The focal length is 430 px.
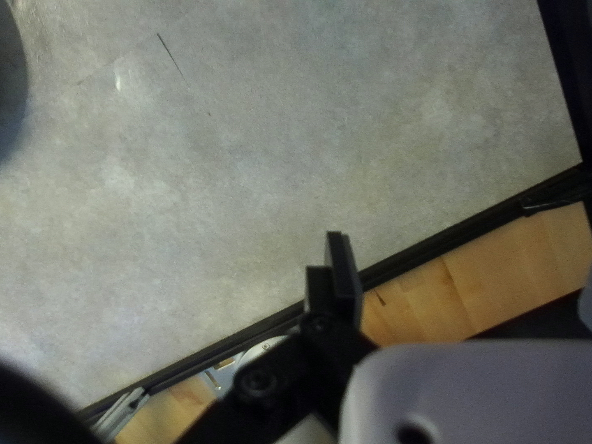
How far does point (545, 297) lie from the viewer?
1.714 ft

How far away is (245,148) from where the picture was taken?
41.5 cm

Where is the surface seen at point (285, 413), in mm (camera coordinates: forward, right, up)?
(97, -3, -43)

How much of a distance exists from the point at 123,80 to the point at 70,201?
133mm

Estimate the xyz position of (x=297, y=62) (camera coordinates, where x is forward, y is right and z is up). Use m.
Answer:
(0.389, 0.001, 0.143)

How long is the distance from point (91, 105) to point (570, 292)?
21.85 inches

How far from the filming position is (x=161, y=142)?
0.405 m

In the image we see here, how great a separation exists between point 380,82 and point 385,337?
0.295 meters

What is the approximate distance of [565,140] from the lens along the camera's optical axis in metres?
0.441

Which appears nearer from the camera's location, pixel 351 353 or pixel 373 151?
pixel 351 353

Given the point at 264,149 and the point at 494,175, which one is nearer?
the point at 264,149

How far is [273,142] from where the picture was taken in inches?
16.35

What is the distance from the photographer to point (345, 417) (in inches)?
2.78

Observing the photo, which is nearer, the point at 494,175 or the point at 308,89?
the point at 308,89

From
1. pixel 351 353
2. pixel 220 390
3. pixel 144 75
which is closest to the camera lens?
pixel 351 353

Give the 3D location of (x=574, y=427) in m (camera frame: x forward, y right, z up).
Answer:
(0.065, 0.040, -0.029)

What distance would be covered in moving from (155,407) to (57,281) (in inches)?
7.90

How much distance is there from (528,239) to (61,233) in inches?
19.49

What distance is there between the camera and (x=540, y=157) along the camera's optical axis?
446 mm

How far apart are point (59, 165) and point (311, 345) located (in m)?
0.392

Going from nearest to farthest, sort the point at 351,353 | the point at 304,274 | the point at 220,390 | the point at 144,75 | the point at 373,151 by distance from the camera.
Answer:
the point at 351,353 → the point at 144,75 → the point at 373,151 → the point at 304,274 → the point at 220,390

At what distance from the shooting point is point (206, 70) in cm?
38.5

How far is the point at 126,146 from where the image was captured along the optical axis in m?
0.404
